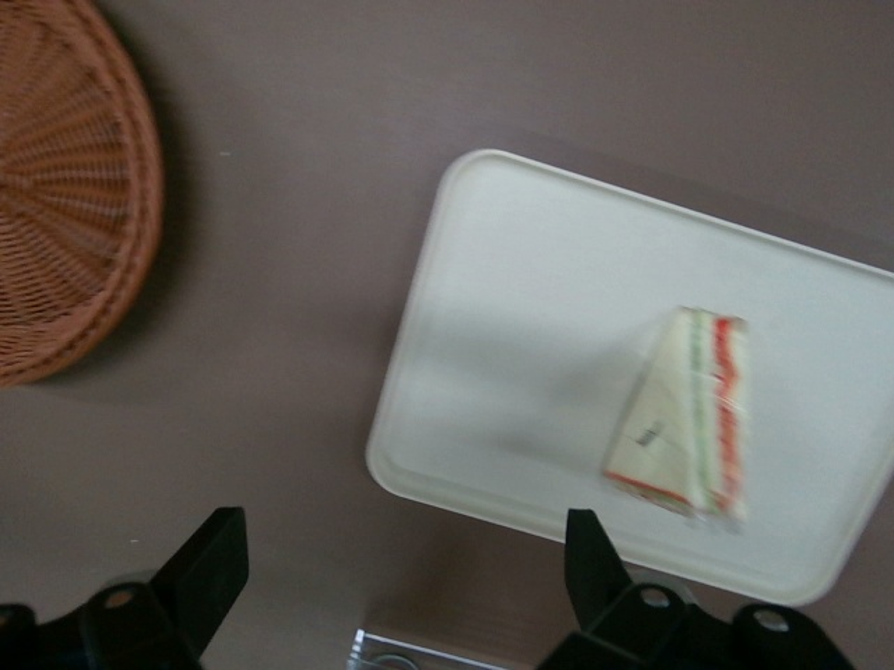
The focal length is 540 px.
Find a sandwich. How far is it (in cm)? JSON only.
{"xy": [686, 418], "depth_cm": 39.8}
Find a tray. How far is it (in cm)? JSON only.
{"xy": [516, 279], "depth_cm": 39.0}
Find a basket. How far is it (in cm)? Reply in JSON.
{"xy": [70, 210], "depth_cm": 38.3}
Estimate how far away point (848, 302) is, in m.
0.382
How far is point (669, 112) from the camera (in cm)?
36.3
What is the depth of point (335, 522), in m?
0.440
